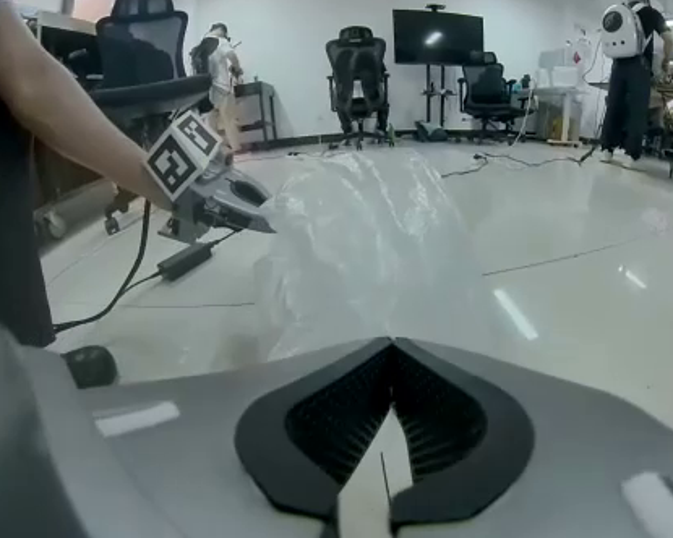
What's the distance to the spot at pixel <420, 2> from the camera position? Use m. Just the number.
Answer: 1.97
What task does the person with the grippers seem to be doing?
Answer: Handling a clear plastic bag
Distance between the stand at <443, 98> and the spot at pixel <467, 13> please
Use m. Just the number.
Answer: 1.41
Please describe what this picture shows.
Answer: A gripper's camera looks out over a room with a glossy pale floor, where another gripper on a person's arm holds a sheet of clear plastic, with office chairs, a screen and two people in the background.
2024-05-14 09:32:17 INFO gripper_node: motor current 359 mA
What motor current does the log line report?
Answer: The log line reports a motor current of 359 mA.
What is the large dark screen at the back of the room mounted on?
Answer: A black stand
